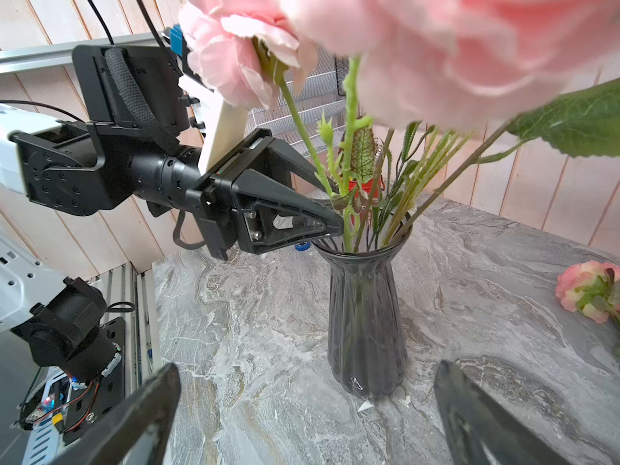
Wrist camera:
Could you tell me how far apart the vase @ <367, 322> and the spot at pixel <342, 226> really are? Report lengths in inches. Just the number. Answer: 5.1
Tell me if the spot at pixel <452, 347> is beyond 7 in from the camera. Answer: yes
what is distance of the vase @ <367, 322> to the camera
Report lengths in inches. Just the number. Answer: 10.8
